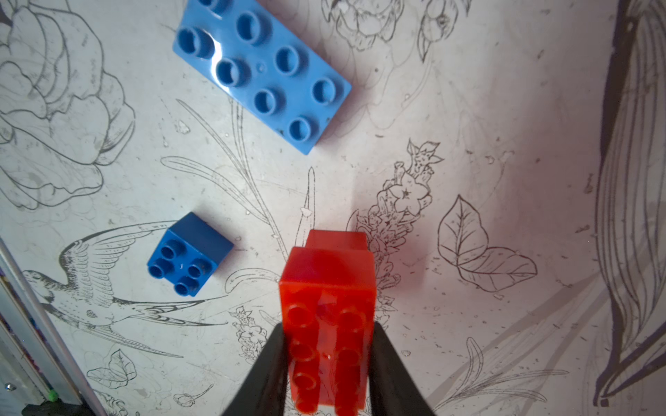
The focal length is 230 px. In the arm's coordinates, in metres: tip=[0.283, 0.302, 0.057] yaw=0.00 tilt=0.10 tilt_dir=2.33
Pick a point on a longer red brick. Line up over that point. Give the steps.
Longer red brick: at (328, 317)
Where the gripper would land: (328, 337)
Gap right in the picture ≈ 0.001 m
Gap up in the picture ≈ 0.020 m
Picture right, in the arm's axes = (cos(yaw), sin(yaw)) = (cos(0.00), sin(0.00)) = (1.000, 0.000)
Picture up, in the arm's axes = (-sin(yaw), cos(yaw)) = (0.000, 1.000)
Move = gap right × picture right + gap up × picture up = 0.001 × (1.000, 0.000) + 0.020 × (0.000, 1.000) = (0.001, 0.020) m
New position = tip + move = (0.283, 0.302) + (0.001, 0.020) = (0.284, 0.322) m
Distance to move = √(0.001² + 0.020²) = 0.02002 m
Already lined up (within 0.02 m)? 0.02002 ≥ 0.02, so no
